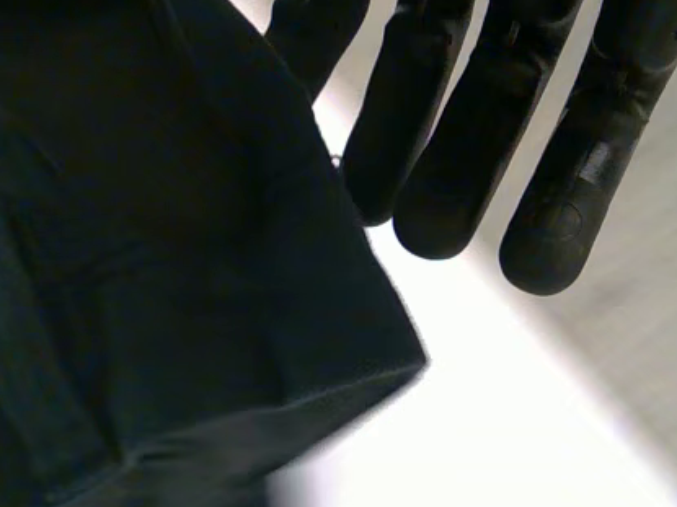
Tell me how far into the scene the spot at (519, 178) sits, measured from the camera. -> 60.8 cm
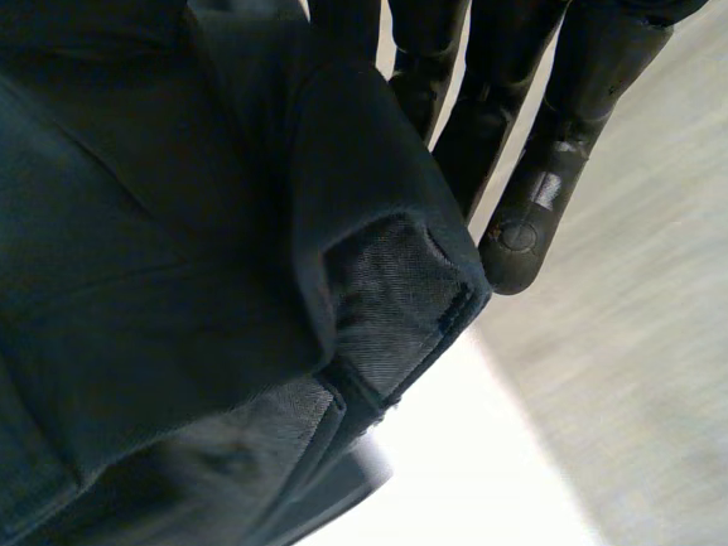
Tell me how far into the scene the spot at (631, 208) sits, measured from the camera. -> 55.5 cm
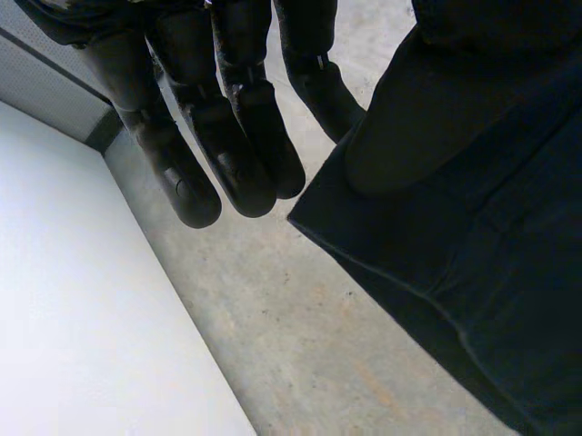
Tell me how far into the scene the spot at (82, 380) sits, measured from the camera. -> 50.7 cm
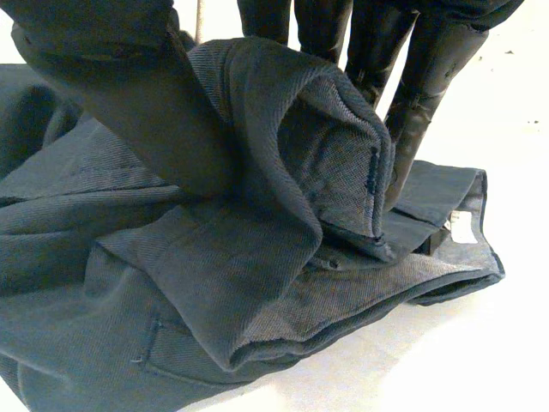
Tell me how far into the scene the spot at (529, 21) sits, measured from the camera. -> 50.3 cm
